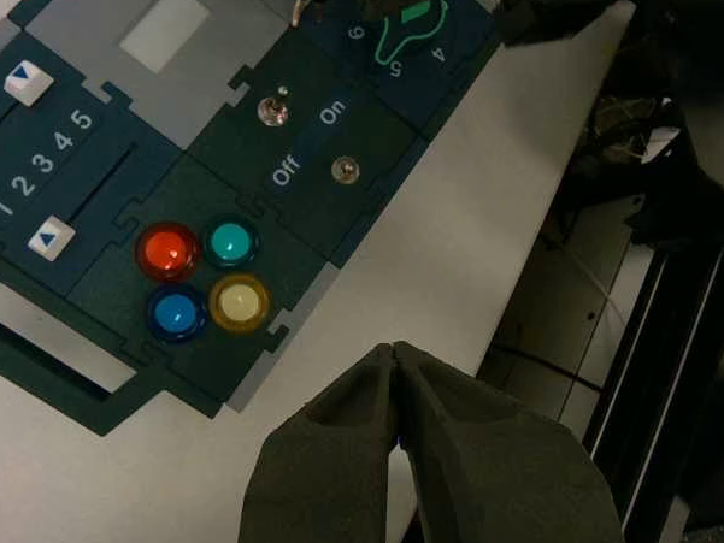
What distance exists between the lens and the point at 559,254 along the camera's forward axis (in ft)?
2.158

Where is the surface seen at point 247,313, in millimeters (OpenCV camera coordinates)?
(-62, 23, 284)

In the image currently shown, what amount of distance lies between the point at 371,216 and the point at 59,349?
22.4 cm

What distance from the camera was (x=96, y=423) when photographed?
0.267 metres

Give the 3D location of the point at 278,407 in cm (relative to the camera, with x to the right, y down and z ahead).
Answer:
(-6.1, 10.0, 38.2)

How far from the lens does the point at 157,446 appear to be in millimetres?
358

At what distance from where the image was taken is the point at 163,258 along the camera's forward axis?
27.3 centimetres

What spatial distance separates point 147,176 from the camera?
0.923 feet

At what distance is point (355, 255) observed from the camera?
15.82 inches

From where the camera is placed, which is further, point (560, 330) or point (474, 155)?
point (560, 330)

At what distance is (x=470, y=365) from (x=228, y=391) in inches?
8.46

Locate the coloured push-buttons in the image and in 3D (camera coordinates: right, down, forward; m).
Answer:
(236, 300), at (-0.068, 0.016, 0.283)

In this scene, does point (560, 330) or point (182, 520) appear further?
point (560, 330)

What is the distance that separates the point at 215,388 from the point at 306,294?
0.238 feet

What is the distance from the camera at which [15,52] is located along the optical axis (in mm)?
265

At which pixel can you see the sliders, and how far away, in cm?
(25, 83), 25.3 cm

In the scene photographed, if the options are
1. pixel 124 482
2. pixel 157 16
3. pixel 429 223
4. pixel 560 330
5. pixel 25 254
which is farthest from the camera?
pixel 560 330

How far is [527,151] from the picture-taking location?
1.477 ft

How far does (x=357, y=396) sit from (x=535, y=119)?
1.358ft
